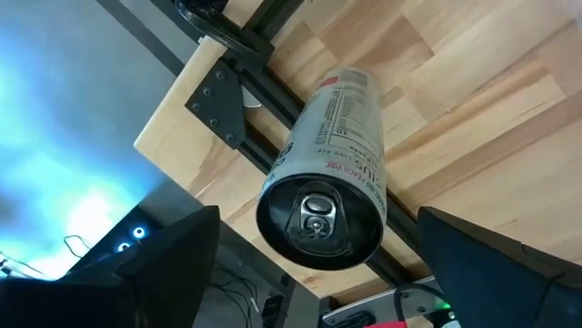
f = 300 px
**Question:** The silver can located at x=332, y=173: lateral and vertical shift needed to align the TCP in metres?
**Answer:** 0.004 metres to the right; 0.015 metres up

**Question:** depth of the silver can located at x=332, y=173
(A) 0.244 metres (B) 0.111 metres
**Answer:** B

